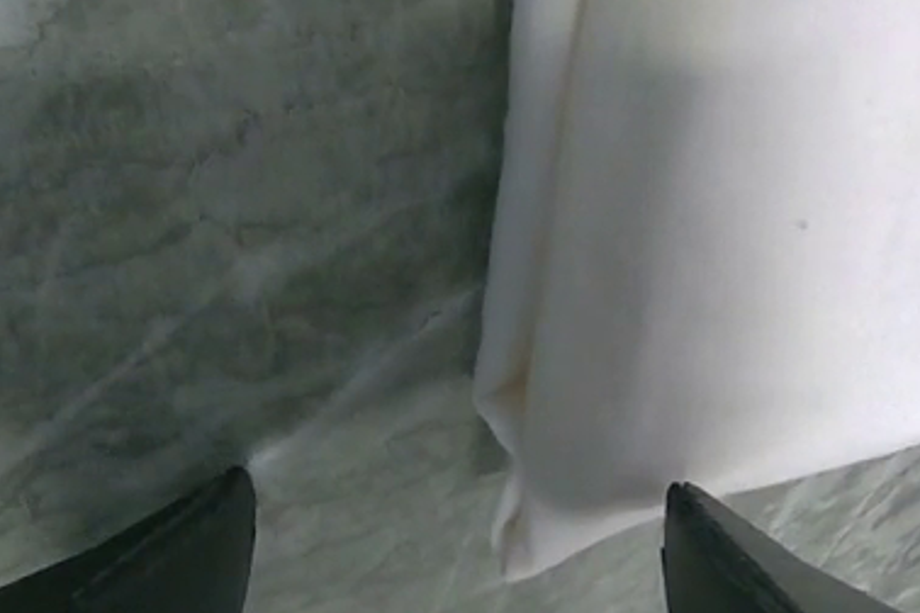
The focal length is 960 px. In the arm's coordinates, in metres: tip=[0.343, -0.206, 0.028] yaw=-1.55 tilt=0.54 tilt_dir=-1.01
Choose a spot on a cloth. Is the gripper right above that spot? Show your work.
Cloth: at (894, 108)
Going straight down, the gripper lands at: (410, 437)
Gap right in the image ~ 0.064 m
Gap up in the image ~ 0.057 m
Image right, in the arm's axes = (cos(yaw), sin(yaw)) = (cos(-1.55), sin(-1.55)) = (0.021, -1.000)
Image up, in the arm's axes = (-sin(yaw), cos(yaw)) = (1.000, 0.021)
Move = gap right * image right + gap up * image up = 0.064 * (0.021, -1.000) + 0.057 * (1.000, 0.021) = (0.058, -0.063) m
Goal = tip + move = (0.343, -0.206) + (0.058, -0.063) = (0.401, -0.269) m
Length of the move = sqrt(0.058**2 + (-0.063)**2) = 0.086 m
Lined up (within 0.02 m)? 0.086 >= 0.02, so no
